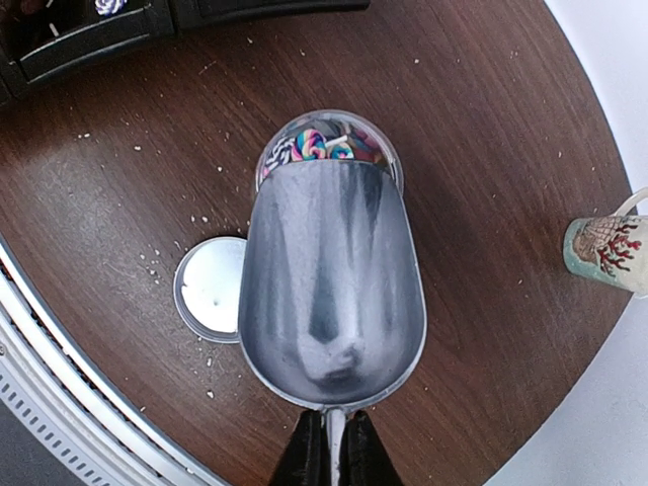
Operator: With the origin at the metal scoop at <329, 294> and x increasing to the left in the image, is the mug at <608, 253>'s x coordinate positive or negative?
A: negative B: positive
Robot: A: negative
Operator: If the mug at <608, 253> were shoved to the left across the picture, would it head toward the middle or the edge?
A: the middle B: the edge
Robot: A: the middle
